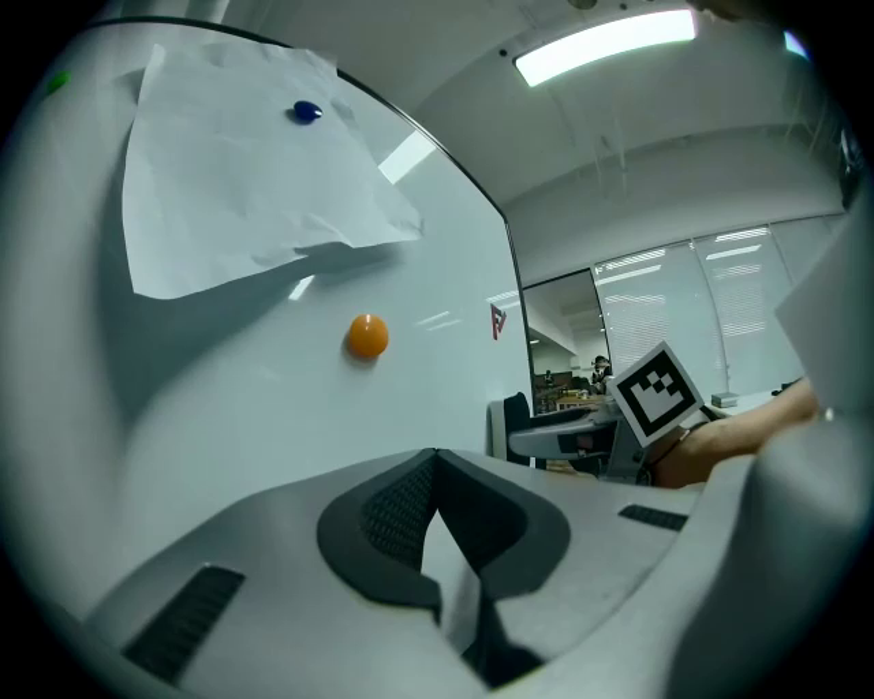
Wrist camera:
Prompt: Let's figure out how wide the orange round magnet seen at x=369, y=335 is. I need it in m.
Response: 0.026 m

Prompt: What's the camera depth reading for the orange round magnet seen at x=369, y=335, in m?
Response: 0.132 m

